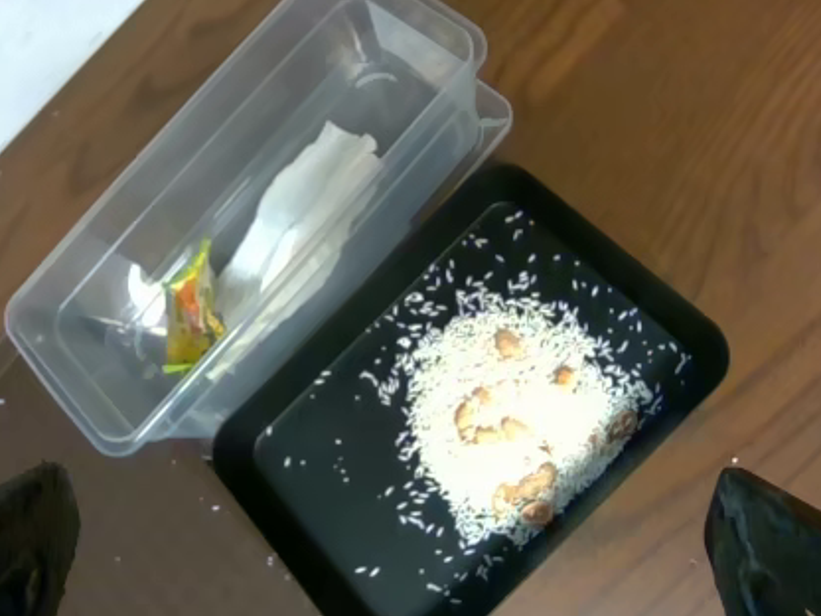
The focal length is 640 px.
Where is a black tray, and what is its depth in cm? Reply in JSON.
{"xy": [316, 419], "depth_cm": 42.8}
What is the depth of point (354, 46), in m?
0.462
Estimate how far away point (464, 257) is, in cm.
43.3
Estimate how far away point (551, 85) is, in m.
0.454
